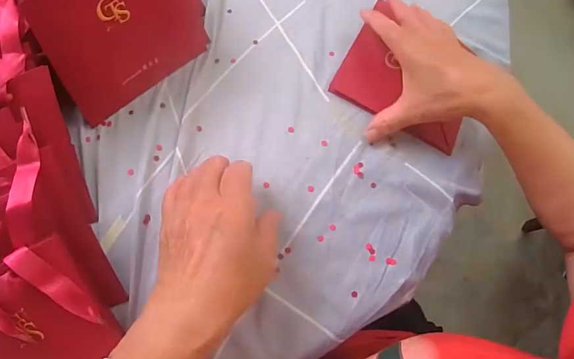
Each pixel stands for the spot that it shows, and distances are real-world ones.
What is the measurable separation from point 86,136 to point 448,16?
1.393ft

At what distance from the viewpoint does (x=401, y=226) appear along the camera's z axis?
349 millimetres

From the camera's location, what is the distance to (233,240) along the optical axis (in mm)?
248

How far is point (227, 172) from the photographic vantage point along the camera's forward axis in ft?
0.936

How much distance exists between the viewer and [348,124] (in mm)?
376

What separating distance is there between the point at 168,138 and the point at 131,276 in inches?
4.95

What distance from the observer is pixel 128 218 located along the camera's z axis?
1.054 feet

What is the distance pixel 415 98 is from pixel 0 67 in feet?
1.155

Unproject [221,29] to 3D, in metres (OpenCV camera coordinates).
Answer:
(-0.068, -0.154, 0.392)

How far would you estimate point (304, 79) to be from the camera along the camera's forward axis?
38.6 cm

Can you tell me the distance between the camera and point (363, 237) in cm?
34.2

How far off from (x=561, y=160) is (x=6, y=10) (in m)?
0.503

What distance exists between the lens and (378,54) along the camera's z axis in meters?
0.394

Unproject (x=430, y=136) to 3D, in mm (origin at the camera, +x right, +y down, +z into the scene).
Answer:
(140, -39, 376)

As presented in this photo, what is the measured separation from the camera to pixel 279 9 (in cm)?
40.9

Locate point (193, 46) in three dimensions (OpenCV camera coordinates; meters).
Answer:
(-0.093, -0.129, 0.375)
